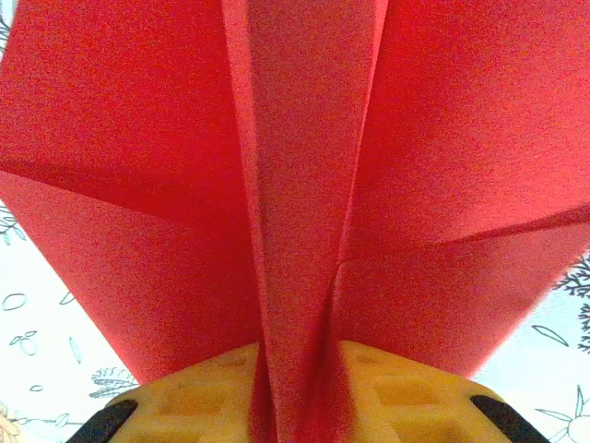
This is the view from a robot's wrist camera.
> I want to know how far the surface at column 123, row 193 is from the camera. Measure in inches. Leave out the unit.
3.4
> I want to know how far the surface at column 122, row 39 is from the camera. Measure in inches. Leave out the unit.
3.2
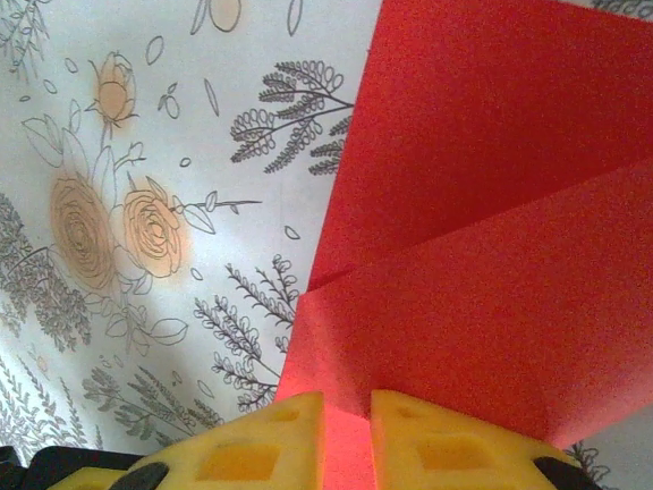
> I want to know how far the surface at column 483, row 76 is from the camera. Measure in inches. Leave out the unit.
2.6
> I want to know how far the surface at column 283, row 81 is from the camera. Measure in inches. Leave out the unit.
3.5
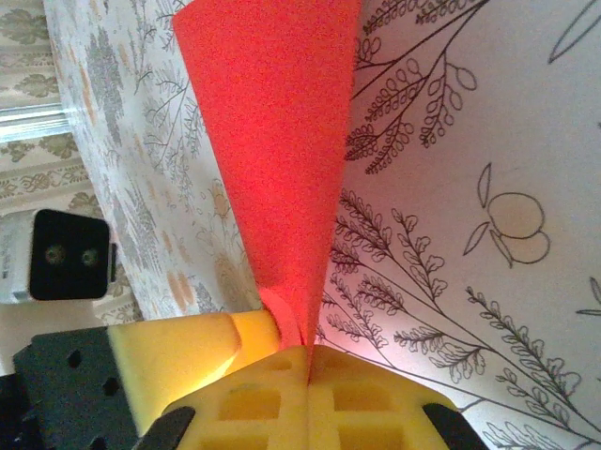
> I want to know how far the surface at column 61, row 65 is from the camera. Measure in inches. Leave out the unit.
18.8
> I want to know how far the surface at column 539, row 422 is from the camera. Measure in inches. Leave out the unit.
2.9
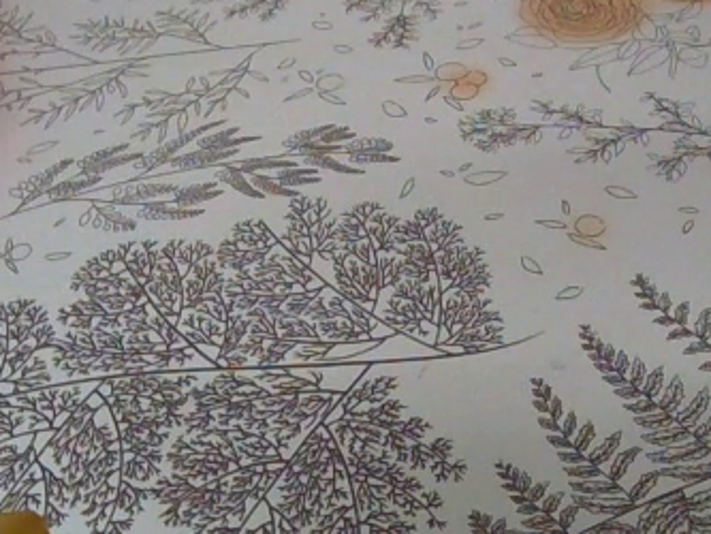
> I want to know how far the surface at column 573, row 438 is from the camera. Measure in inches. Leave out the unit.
6.8
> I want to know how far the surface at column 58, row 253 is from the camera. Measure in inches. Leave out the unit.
9.0
